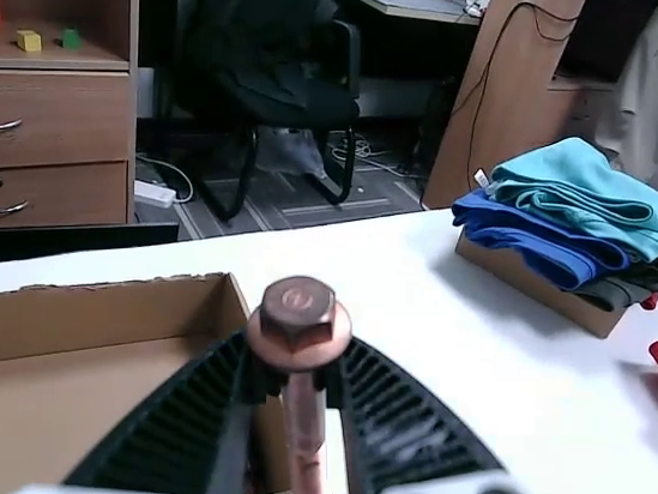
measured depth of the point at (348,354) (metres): 0.11
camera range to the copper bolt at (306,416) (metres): 0.13
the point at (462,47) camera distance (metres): 1.87
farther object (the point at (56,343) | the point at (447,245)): point at (447,245)
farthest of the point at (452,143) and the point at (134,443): point at (452,143)
